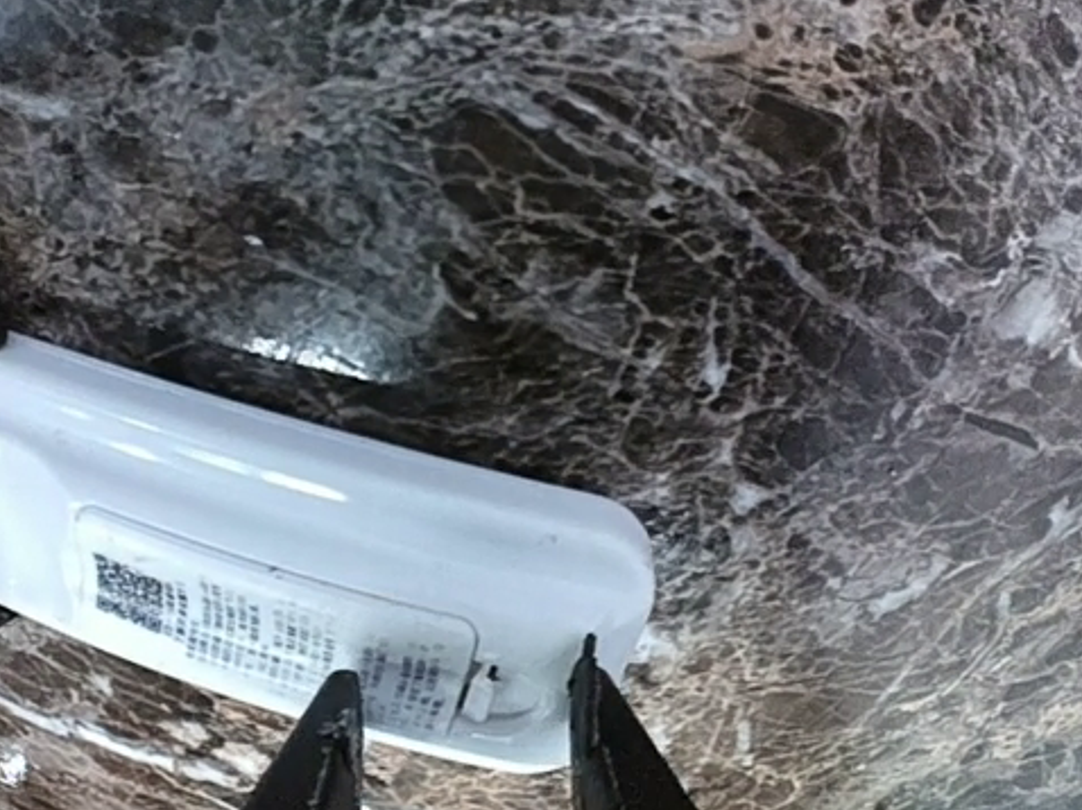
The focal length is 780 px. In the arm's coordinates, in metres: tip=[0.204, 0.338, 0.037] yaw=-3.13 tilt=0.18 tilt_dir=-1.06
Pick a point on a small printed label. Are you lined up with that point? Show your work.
Small printed label: at (265, 630)
Where the gripper would land: (466, 703)
Offset right in the picture ~ -0.026 m
Offset up in the picture ~ 0.010 m
Picture right, in the arm's axes = (cos(yaw), sin(yaw)) = (cos(-3.13), sin(-3.13)) = (-1.000, -0.012)
Picture up, in the arm's axes = (-sin(yaw), cos(yaw)) = (0.012, -1.000)
Move = offset right * picture right + offset up * picture up = -0.026 * (-1.000, -0.012) + 0.010 * (0.012, -1.000) = (0.026, -0.010) m
New position = tip + move = (0.204, 0.338) + (0.026, -0.010) = (0.230, 0.328) m
Distance to move = sqrt(0.026**2 + (-0.010)**2) = 0.028 m
Lined up (within 0.02 m)? 0.028 >= 0.02, so no
